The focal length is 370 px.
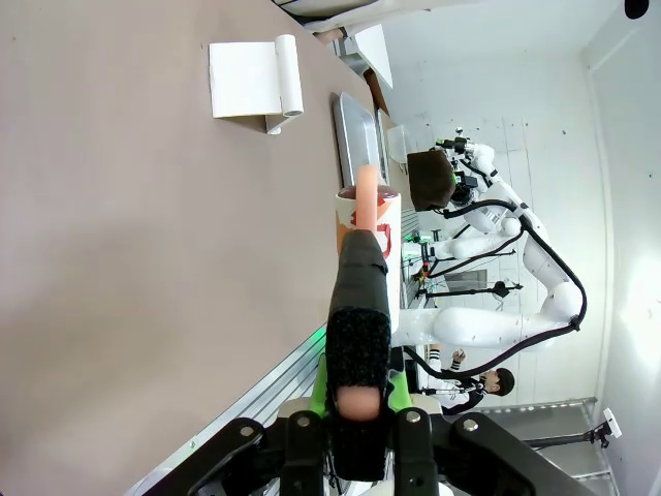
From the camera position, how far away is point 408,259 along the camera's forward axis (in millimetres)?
2206

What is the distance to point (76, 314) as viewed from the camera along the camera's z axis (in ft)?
0.789

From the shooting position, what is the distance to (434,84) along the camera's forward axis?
12.346 feet

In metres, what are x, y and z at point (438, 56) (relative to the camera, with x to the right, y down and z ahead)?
(1.200, -2.191, 3.662)

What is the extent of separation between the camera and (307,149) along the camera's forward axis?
0.672 meters

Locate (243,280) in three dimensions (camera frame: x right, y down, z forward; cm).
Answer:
(-10.9, 3.4, 45.9)

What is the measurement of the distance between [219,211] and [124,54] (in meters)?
0.209

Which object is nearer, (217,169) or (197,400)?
(197,400)

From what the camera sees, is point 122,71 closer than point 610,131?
Yes

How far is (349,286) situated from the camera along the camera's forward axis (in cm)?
12.4

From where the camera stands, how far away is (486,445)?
9.0cm

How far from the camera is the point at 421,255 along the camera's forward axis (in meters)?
2.270

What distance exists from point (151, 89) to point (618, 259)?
408.3cm

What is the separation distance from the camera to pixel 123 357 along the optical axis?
0.279m

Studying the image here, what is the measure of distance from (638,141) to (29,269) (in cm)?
361.8

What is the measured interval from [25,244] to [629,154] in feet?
12.425

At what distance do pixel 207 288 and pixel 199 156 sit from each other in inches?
5.79

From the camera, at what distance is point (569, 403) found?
11.823 feet

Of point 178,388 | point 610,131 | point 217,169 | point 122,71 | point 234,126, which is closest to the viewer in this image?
point 122,71

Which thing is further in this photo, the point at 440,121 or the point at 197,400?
the point at 440,121

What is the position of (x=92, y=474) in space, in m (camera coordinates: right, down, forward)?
(-0.192, 0.179, 0.221)

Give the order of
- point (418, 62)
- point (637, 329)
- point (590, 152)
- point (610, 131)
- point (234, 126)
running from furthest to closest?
point (418, 62), point (590, 152), point (610, 131), point (637, 329), point (234, 126)

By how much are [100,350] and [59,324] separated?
0.045m
